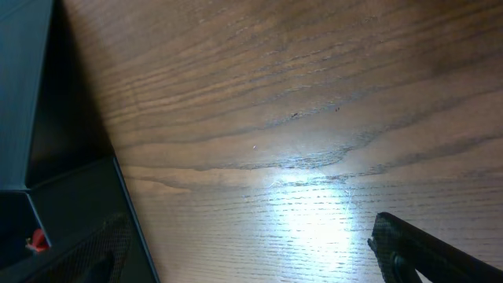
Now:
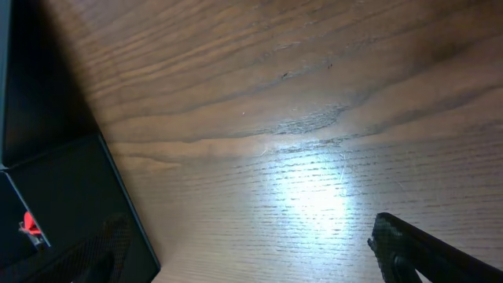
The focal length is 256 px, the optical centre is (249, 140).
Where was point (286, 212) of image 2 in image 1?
[291, 243]
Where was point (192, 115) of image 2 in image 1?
[204, 145]
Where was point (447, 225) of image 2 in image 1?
hidden
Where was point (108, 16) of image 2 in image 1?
[133, 51]
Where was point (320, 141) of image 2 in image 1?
[326, 177]
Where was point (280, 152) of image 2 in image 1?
[288, 185]
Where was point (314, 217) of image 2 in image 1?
[319, 249]
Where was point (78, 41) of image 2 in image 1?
[102, 71]
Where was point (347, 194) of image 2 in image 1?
[351, 229]
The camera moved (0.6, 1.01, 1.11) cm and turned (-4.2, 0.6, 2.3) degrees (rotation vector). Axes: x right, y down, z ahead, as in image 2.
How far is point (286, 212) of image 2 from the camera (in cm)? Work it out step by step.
Match in image 1: (291, 243)
Lens distortion: small
With the camera's turn undone = (291, 243) rotated by (4.2, -0.6, -2.3) degrees = (291, 220)
Disparity in y = 220 - 212 = 8 px, too small to triangulate
Depth ≈ 20.5 cm
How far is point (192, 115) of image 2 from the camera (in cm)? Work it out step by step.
Match in image 1: (204, 145)
Lens distortion: small
With the camera's turn undone = (204, 145) rotated by (4.2, -0.6, -2.3) degrees = (201, 128)
Disparity in y = 128 - 115 = 13 px
Pixels from centre = 128 - 140 = -12 px
Depth = (focal length × move down - pixels from centre × move ahead) / disparity = (256 × 1.01 - (-12) × 1.11) / 13 = (258.56 - (-13.32)) / 13 = 271.88 / 13 = 20.9 cm
